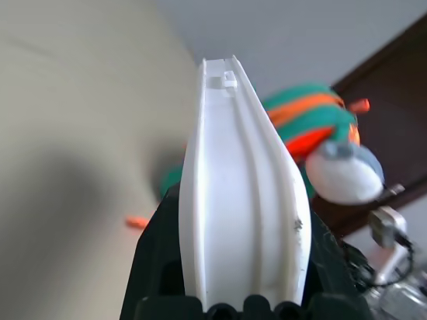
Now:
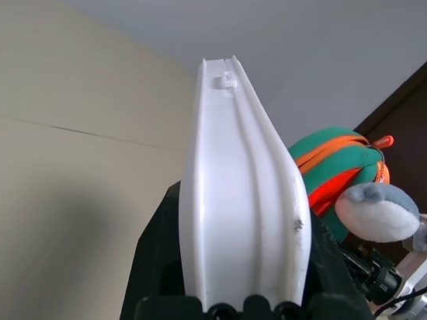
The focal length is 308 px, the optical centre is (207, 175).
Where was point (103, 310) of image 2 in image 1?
[63, 236]
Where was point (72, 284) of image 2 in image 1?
[29, 207]
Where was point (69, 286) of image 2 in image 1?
[26, 209]
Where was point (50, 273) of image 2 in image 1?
[4, 193]
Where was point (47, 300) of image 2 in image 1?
[1, 221]
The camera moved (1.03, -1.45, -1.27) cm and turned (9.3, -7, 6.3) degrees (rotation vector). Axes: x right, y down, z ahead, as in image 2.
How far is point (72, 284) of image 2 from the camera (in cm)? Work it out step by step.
Same point in image 1: (29, 207)
Lens distortion: small
Corrected for the turn = (29, 207) rotated by (-9.3, 7, -6.3) degrees = (78, 272)
Shift in y = 272 - 284 = -12 px
Pixels from centre = 272 - 175 = 97 px
Depth = (focal length × move down - pixels from centre × move ahead) / shift = (308 × (-1.45) - 97 × (-1.27)) / (-12) = (-446.6 - (-123.19)) / (-12) = -323.41 / (-12) = 27.0 cm
